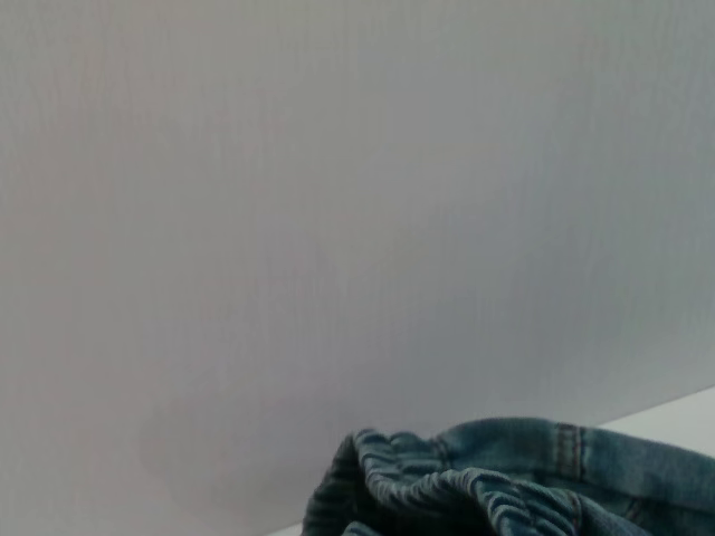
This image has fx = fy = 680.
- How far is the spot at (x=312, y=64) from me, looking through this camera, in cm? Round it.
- about 24 cm
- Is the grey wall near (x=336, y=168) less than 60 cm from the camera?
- yep
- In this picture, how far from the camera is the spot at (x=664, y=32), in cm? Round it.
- about 27 cm
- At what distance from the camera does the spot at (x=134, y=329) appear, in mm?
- about 302 mm
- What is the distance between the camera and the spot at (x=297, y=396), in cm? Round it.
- about 36 cm
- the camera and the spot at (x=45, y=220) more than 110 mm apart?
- yep
